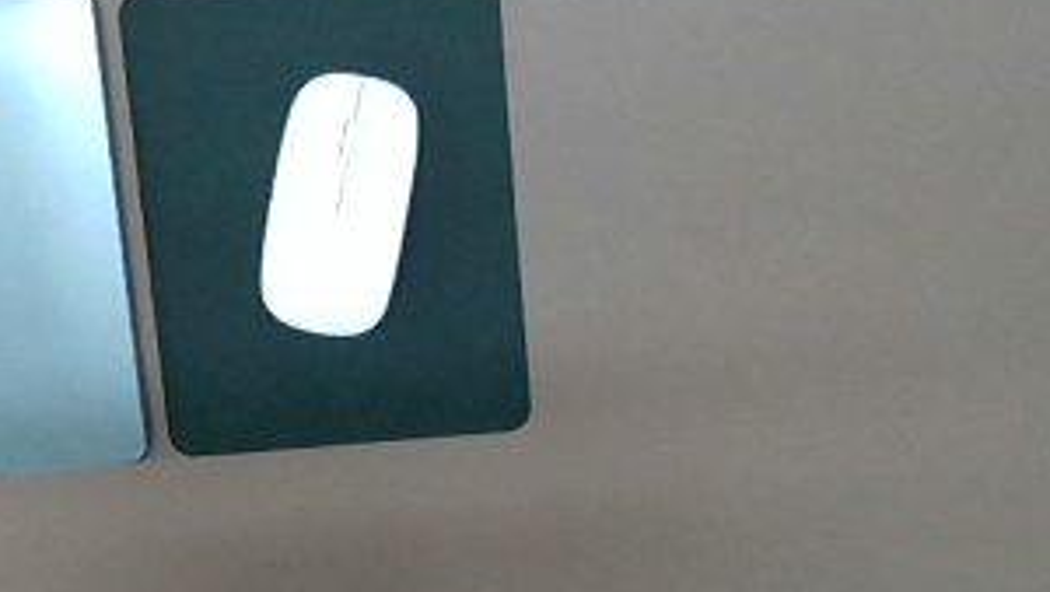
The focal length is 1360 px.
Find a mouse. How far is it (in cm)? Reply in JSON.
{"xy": [337, 218], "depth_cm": 58.6}
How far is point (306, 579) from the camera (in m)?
0.624
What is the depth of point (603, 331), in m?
0.597
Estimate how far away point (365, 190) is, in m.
0.583
